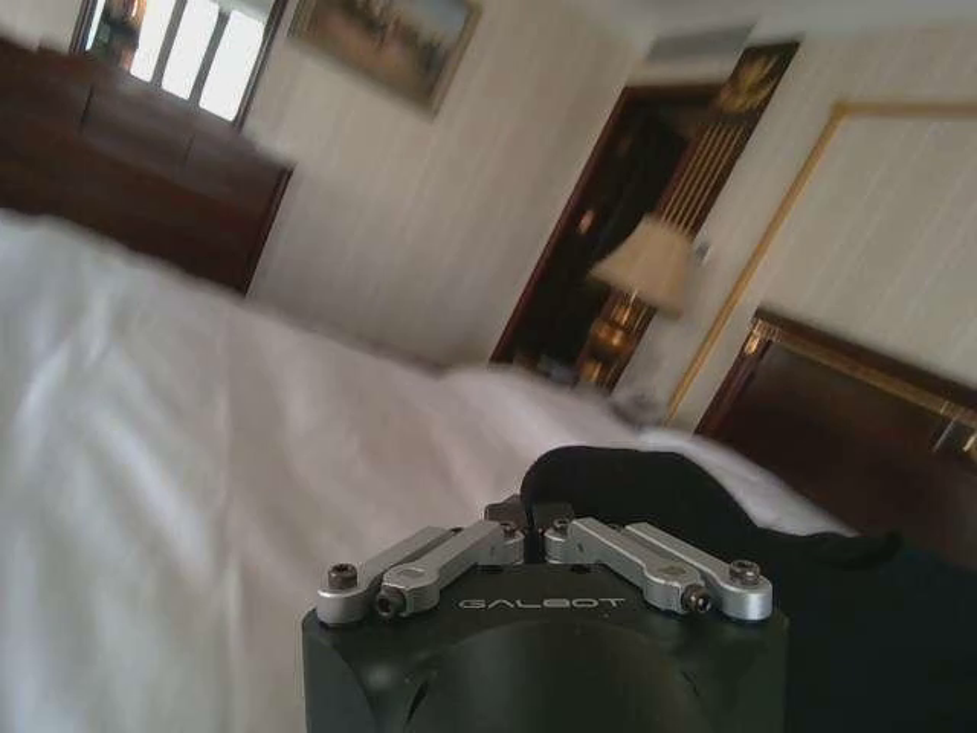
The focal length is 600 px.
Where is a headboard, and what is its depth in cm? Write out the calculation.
Position in the image: (103, 151)
Opposite edges: (100, 233), (152, 88)
Size in pixels = √((152 − 100)² + (233 − 88)²) = 154 px
True size ≈ 60.6 cm
Distance from the camera = focal length × true size / size in pixels = 600 × 60.6 / 154 = 236.1 cm
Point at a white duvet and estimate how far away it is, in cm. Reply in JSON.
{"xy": [202, 451], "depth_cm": 68.8}
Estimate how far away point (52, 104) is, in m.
2.181
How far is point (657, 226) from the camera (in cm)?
242.4
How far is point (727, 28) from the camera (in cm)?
287.6
